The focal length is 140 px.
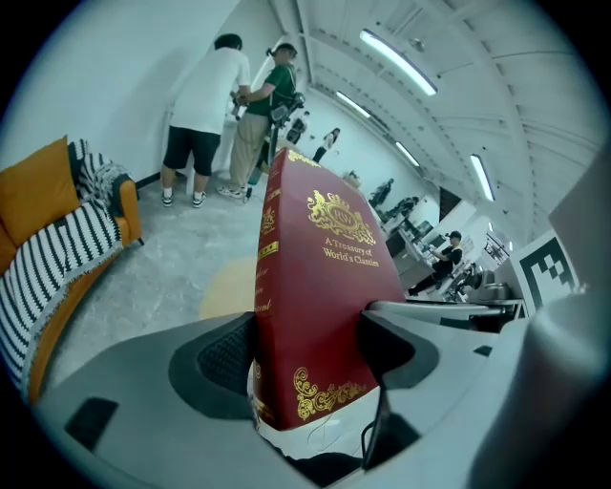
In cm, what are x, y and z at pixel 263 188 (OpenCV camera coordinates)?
(-70.1, -86.5, 214.1)

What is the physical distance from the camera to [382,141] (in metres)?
4.071

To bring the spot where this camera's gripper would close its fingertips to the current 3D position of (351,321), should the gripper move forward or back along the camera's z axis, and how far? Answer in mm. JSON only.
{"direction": "back", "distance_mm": 20}

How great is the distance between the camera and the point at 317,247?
0.332ft

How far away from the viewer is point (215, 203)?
138.0 centimetres

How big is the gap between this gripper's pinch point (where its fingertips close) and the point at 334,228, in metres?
0.068

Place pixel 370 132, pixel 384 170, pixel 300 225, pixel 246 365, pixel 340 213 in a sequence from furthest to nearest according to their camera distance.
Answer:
pixel 384 170, pixel 370 132, pixel 340 213, pixel 300 225, pixel 246 365

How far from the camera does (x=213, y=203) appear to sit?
1.365 metres

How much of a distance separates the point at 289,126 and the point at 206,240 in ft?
13.928

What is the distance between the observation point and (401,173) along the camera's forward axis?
458.7 cm

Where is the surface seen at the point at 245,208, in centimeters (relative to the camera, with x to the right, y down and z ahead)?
(-73.4, -41.4, 161.7)

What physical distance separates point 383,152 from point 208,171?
18.056 feet

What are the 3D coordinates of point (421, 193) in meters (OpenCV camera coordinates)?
(4.619, -2.029, 4.784)

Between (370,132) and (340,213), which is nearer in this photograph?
(340,213)

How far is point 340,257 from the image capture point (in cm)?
10.9

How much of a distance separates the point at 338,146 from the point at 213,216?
490.6 cm

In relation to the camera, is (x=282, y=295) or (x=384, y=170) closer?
(x=282, y=295)

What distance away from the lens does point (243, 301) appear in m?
0.518

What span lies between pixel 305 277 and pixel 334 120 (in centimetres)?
566.6

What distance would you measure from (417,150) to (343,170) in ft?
8.787

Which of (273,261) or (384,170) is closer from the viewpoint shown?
(273,261)

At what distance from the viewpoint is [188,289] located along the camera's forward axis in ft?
2.504

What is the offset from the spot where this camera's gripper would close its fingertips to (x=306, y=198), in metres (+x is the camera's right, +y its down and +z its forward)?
(-0.008, -0.090, 0.004)

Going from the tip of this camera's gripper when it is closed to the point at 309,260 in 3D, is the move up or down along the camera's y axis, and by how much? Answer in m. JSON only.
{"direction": "up", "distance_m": 0.042}

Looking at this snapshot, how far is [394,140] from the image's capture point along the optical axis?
385.8 centimetres

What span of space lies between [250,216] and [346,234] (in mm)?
1634

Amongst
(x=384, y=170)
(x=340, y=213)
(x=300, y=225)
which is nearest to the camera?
(x=300, y=225)
